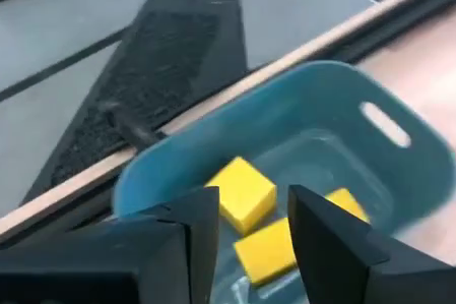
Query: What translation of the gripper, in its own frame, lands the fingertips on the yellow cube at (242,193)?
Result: Right 0.1 cm, then down 3.7 cm, then forward 7.2 cm.
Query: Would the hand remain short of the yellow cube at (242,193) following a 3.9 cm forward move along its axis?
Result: Yes.
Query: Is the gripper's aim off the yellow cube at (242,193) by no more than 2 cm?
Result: No.
